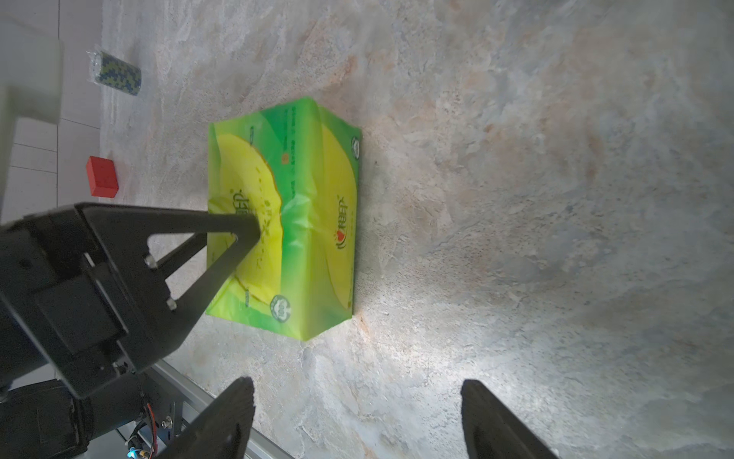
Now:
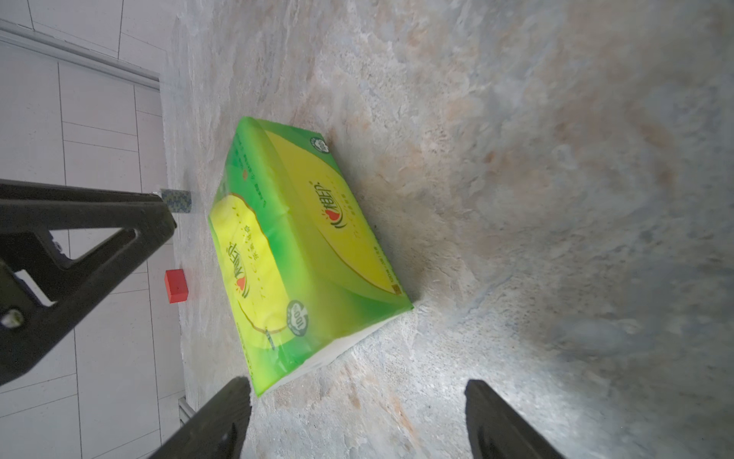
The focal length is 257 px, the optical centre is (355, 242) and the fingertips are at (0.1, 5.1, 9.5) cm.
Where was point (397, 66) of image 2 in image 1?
[433, 21]
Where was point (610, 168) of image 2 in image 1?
[564, 159]
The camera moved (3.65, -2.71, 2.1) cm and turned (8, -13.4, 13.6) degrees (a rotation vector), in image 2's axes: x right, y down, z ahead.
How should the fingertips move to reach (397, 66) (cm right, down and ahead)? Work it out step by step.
Same point in image 1: (433, 21)
Lens distortion: small, but non-square pixels can throw off triangulation
Depth by eye ≈ 15.6 cm
Right of the camera ≈ 2.5 cm
Down from the camera ≈ -9.9 cm
Offset = (right, down, depth) - fingertips = (2.5, -9.9, 15.6) - (0.1, 5.1, 9.5) = (2.4, -15.0, 6.1) cm
Between the fingers? no
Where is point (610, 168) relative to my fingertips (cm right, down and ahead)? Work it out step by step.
Same point in image 1: (564, 159)
Lens distortion: small
Corrected for the turn = (564, 159) rotated by (-8, 13.4, -13.6) degrees = (643, 119)
Shift in y = 119 - 168 = -49 px
Pixels from centre = 119 - 242 = -123 px
Depth = (focal length * move down - pixels from centre * move ahead) / shift = (257 * (-2.71) - (-123) * 2.1) / (-49) = (-696.47 - (-258.3)) / (-49) = -438.17 / (-49) = 8.9 cm
Right of the camera ≈ 8.9 cm
Down from the camera ≈ -2.4 cm
Offset = (right, down, depth) - fingertips = (8.9, -2.4, 8.9) - (0.1, 5.1, 9.5) = (8.8, -7.5, -0.6) cm
Between the fingers? no
